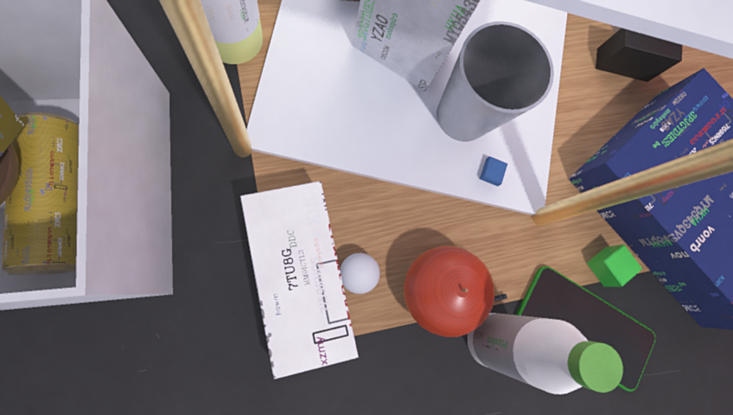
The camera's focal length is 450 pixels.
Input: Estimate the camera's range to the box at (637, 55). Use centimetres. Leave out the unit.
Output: 48.5
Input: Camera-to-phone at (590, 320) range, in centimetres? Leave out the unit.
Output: 45.6
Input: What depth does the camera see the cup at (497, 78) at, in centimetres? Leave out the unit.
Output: 44.4
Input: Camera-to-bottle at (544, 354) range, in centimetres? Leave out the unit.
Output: 31.5
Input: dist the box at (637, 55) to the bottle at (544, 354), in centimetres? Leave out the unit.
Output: 36.0
